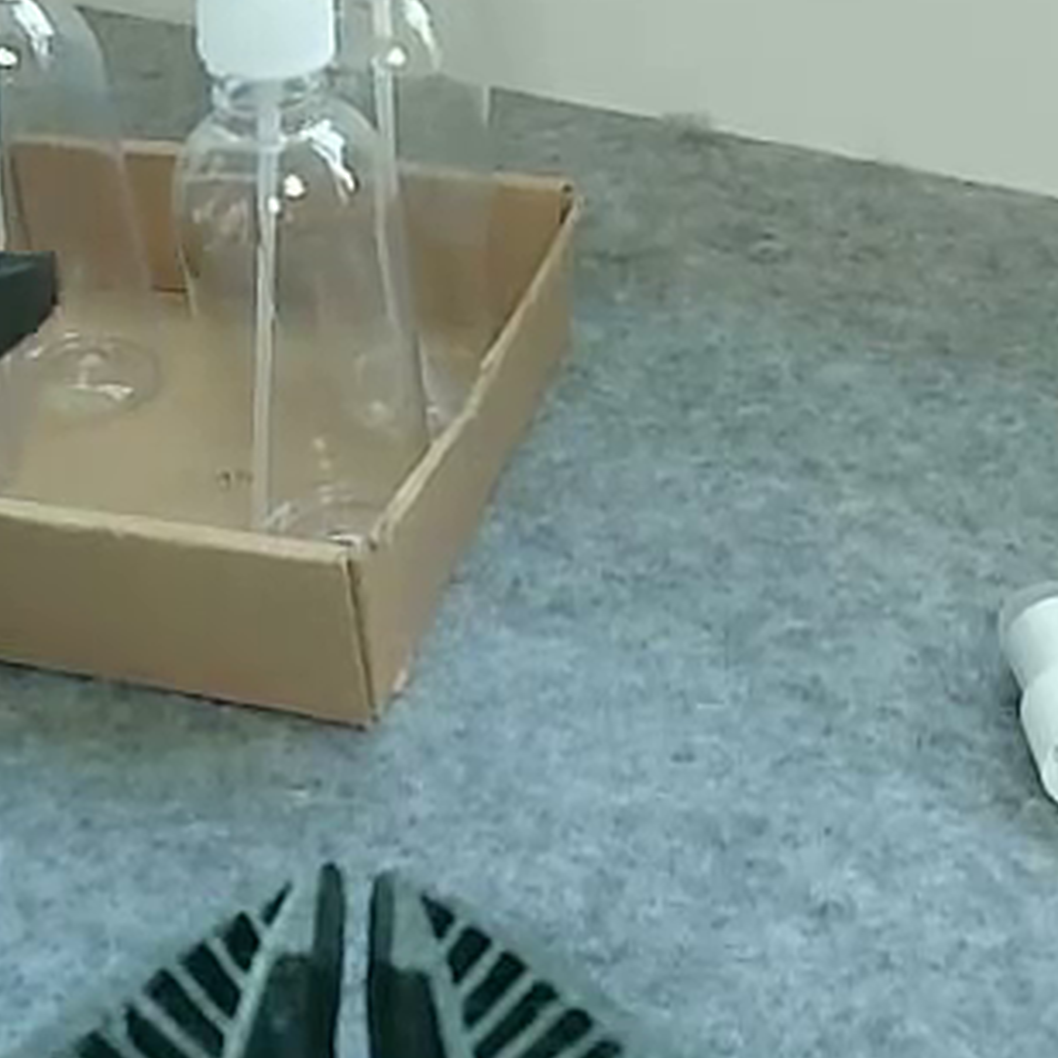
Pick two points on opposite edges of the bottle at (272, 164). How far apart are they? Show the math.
Real size ≈ 3.6 cm
Edge pixels: (177, 179), (378, 148)
Apparent size = sqrt((378 - 177)^2 + (179 - 148)^2) = 203 px
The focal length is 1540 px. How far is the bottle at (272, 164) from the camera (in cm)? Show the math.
Distance from the camera = focal length * real size / apparent size = 1540 * 3.6 / 203 = 27.3 cm
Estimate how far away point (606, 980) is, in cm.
24.5
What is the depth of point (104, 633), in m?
0.291
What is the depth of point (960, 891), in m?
0.254
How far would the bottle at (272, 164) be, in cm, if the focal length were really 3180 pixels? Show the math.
Distance from the camera = focal length * real size / apparent size = 3180 * 3.6 / 203 = 56.4 cm
